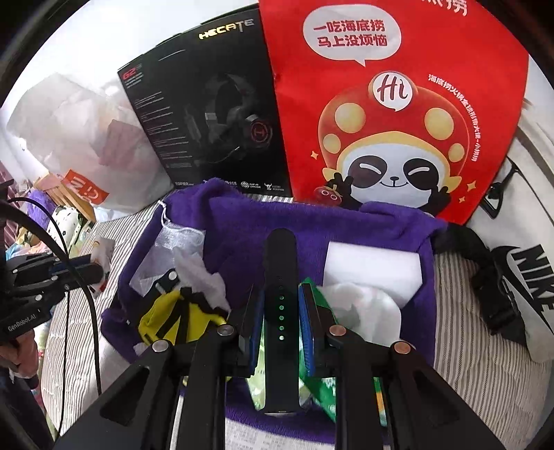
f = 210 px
From the viewpoint of this photo, point x=296, y=176 is 23 cm away.
From the lens, point x=201, y=272 is about 20 cm away.
The range from the camera to point x=357, y=355 is 6 cm.
The camera is separated from point x=227, y=270 by 22 cm.
Seen from the camera, point x=359, y=314 lies at a depth of 13 cm.
Of point x=145, y=172 and point x=311, y=179, the one sitting further away is point x=145, y=172.
The estimated distance from point x=311, y=179 to point x=145, y=172 is 27 cm.
